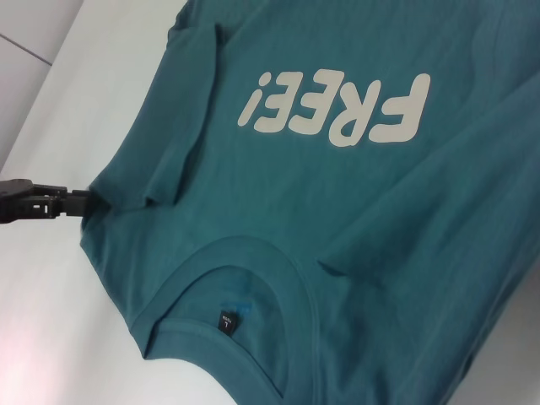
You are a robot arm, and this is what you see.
The distance from the camera to the surface at (242, 157) is 43.0 cm.
From the lens, the surface at (499, 252) is about 26.0 cm away.
The depth at the surface at (526, 305) is 25.6 cm.
The surface at (232, 54) lies at a distance from the surface at (499, 252) of about 32.6 cm.
